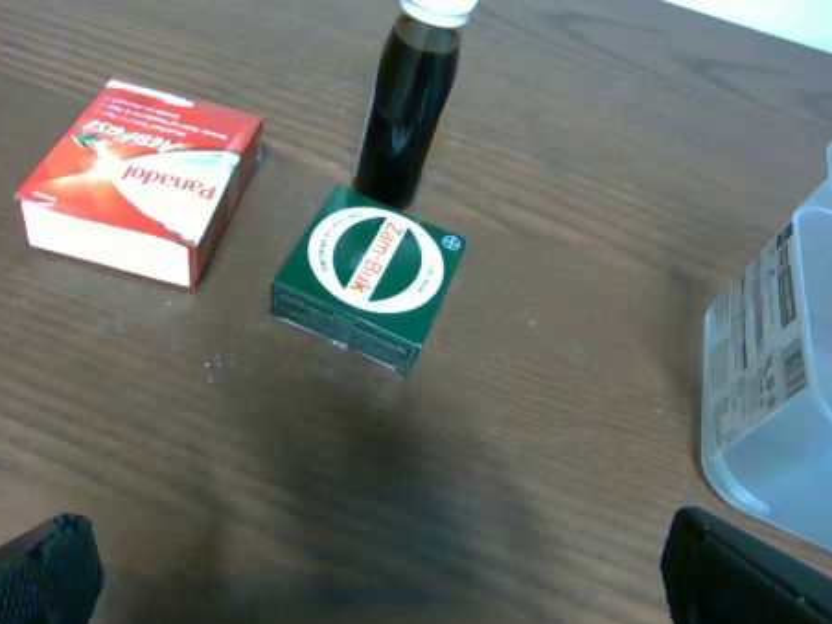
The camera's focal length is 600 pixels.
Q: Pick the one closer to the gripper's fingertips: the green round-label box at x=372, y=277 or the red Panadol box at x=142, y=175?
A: The green round-label box.
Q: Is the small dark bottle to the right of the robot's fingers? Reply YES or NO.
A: YES.
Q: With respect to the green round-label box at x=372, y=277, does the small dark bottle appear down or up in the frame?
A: Up.
